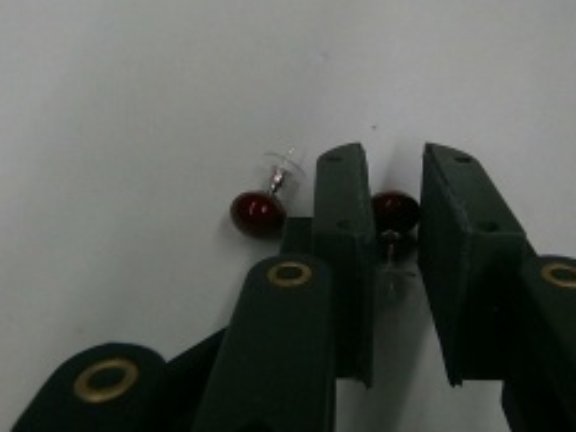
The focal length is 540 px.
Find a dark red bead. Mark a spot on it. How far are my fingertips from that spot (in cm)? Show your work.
Where the fingertips would meet: at (394, 186), depth: about 11.2 cm
Dark red bead: at (255, 211), depth: about 10.9 cm
Forward = object depth - fingertip depth = 10.9 - 11.2 = -0.3 cm
Right of the fingertips: about -2.9 cm
Down from the fingertips: about 0.5 cm
Distance = sqrt(forward^2 + right^2 + down^2) = sqrt((-0.3)^2 + (-2.9)^2 + 0.5^2) = 3.0 cm
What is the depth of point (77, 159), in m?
0.121
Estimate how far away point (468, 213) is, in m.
0.074
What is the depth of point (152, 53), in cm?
13.2
